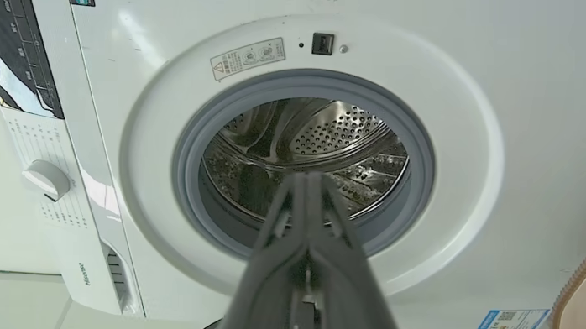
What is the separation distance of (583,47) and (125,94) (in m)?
0.480

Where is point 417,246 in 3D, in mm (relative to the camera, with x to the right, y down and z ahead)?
(186, 122, 618)

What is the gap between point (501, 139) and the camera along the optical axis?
1.576 ft

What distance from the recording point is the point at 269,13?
39.2cm

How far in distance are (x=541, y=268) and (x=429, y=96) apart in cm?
36.4

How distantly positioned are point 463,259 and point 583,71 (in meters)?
0.307

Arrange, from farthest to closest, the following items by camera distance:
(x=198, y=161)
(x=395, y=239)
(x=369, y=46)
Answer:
(x=395, y=239) > (x=198, y=161) > (x=369, y=46)

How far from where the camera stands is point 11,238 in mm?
1492

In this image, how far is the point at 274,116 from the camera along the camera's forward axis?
0.910 m

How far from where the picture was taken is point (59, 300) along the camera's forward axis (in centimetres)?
147.4

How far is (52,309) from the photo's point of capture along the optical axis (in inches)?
56.57

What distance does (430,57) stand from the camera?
0.435 meters

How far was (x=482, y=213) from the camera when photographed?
56.0 centimetres

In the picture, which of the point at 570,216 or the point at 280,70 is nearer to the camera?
the point at 280,70

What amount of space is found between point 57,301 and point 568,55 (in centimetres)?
165.0

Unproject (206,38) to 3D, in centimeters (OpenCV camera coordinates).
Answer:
(-8.6, -12.5, 40.9)

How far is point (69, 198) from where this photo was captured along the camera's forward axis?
0.556m

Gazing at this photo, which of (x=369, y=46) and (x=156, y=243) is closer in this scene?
(x=369, y=46)

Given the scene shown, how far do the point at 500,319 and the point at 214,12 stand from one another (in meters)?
0.684

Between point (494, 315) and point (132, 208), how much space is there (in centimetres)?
61.3

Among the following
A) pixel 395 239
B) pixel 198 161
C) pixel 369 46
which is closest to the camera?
pixel 369 46

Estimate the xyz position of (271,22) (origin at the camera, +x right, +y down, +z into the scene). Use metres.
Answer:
(-0.022, -0.144, 0.416)

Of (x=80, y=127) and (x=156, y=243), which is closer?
(x=80, y=127)
